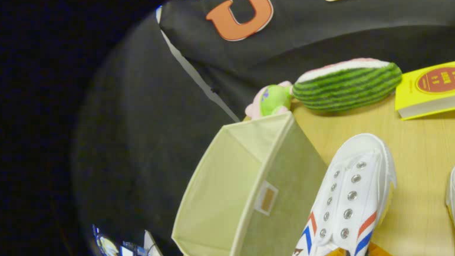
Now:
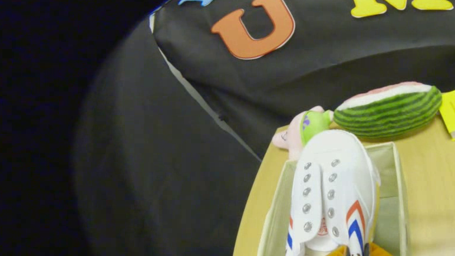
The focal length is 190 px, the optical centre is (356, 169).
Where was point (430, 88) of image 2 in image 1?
[386, 65]
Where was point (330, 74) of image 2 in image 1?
[304, 52]
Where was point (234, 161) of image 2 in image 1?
hidden
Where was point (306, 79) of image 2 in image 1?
[283, 57]
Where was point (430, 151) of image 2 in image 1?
[372, 128]
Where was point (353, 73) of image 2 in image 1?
[325, 51]
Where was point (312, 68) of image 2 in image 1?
[288, 47]
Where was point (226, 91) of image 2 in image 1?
[218, 67]
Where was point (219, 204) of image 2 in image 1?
hidden
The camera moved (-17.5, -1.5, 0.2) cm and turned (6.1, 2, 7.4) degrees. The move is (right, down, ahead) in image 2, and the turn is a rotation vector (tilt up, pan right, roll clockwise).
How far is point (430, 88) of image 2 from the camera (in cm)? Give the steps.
Match in image 1: (386, 65)
Lens distortion: too large to triangulate
Depth ≈ 43.7 cm
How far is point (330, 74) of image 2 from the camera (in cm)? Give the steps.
Match in image 1: (304, 52)
Lens distortion: too large to triangulate
Depth ≈ 57.7 cm
